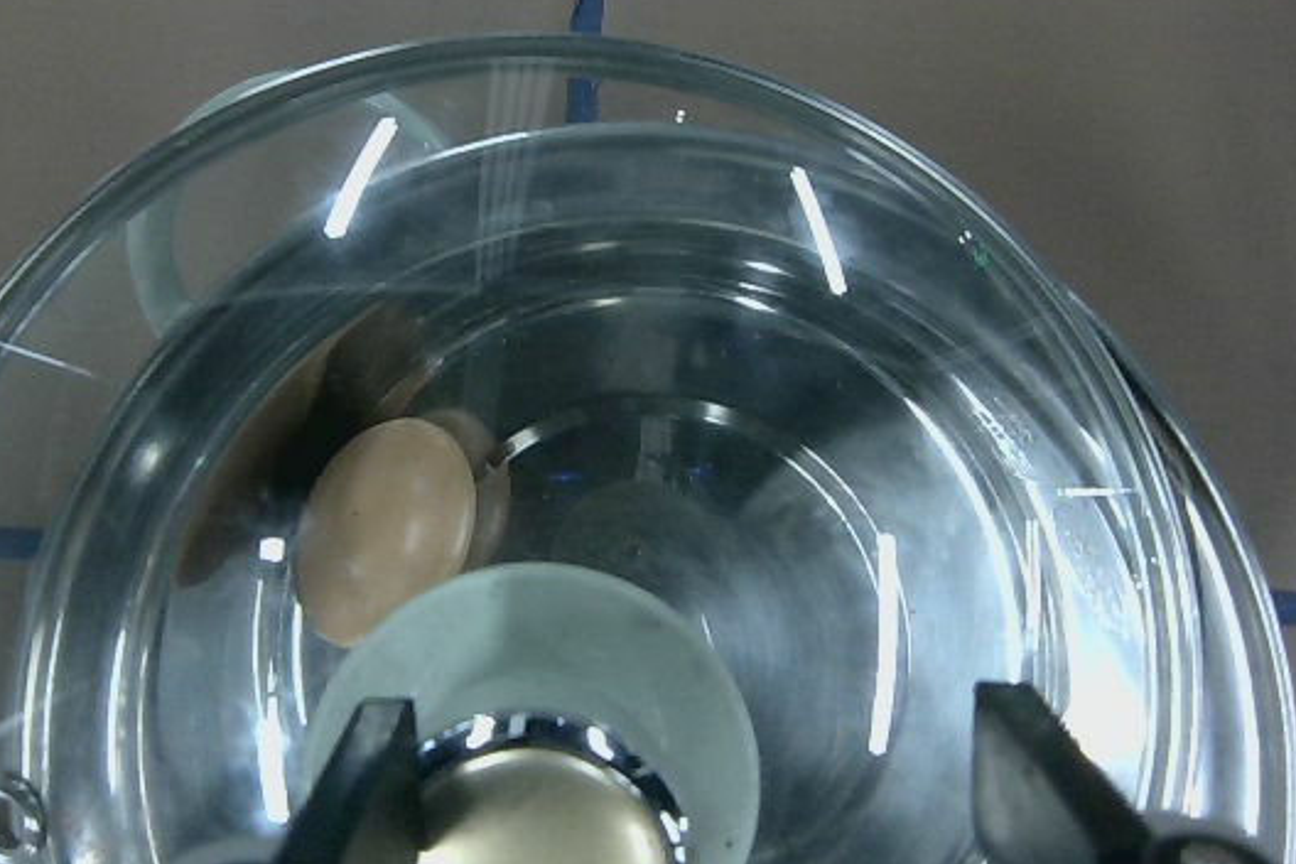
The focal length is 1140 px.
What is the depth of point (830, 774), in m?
0.293
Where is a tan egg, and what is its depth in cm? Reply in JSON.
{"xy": [391, 509], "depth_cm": 27.6}
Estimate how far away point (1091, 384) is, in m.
0.208
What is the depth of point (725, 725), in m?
0.179
